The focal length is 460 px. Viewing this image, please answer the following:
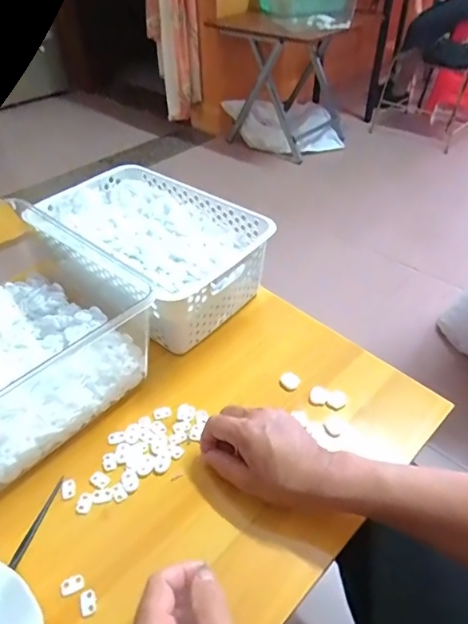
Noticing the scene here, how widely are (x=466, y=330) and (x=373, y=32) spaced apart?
1.635m

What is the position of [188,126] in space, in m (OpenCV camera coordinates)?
(-0.227, -0.936, 2.311)

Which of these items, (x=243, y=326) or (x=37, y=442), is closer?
(x=37, y=442)

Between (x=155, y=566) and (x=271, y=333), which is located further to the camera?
(x=271, y=333)

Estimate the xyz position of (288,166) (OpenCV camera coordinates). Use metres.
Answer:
(0.250, -0.667, 2.098)

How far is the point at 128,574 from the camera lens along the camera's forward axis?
408 mm

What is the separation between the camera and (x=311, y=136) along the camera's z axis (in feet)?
6.952

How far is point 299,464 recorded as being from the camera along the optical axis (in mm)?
414

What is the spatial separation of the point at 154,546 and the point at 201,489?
0.067 meters

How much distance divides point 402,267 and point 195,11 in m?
1.426

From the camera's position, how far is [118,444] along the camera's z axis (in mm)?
491

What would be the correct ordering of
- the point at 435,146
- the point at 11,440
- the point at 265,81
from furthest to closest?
the point at 435,146
the point at 265,81
the point at 11,440

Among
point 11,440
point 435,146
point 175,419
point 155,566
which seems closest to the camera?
point 155,566

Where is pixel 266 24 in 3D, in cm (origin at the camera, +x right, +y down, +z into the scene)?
(15.8, -140.3, 223.5)

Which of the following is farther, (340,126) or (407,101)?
(407,101)

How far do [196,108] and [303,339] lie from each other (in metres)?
1.915

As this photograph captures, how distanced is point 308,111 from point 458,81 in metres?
0.709

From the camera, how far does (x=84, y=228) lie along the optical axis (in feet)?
2.101

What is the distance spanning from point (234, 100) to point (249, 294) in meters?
1.732

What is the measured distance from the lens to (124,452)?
48.5 centimetres

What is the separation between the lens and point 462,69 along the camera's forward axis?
2.111 meters

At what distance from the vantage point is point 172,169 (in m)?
2.221

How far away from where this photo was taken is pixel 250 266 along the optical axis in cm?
60.5
